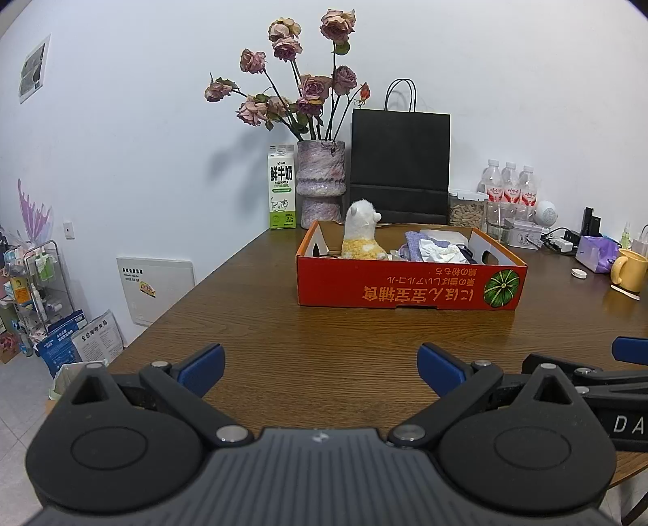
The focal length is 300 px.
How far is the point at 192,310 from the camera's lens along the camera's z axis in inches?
15.88

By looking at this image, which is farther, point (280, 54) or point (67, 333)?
point (67, 333)

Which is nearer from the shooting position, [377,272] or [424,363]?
[424,363]

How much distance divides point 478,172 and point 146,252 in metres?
1.230

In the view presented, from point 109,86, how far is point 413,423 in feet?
4.687

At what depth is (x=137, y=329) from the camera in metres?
1.254

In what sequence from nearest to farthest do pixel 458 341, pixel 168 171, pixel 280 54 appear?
pixel 458 341
pixel 280 54
pixel 168 171

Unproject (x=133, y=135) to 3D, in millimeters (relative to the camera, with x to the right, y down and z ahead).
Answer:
(-721, -517, 909)

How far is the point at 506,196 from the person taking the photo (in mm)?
734

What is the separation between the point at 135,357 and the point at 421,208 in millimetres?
698

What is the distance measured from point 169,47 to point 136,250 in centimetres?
82.2

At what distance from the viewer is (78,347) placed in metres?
1.004

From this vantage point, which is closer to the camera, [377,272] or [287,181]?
[377,272]

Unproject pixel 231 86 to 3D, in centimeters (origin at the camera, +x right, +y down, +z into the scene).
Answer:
(-23.0, -46.6, 63.9)

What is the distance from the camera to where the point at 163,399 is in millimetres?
70

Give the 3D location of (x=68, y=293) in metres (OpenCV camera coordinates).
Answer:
(-1.447, 0.131, 1.276)

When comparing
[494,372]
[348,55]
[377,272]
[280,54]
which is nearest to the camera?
[494,372]

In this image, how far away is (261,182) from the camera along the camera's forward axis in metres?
0.906

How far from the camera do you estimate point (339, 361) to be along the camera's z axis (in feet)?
1.003

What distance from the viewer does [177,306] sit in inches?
16.42

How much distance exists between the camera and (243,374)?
283mm

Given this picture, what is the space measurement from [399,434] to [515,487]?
2.9 centimetres

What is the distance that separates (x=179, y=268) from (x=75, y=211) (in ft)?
2.299
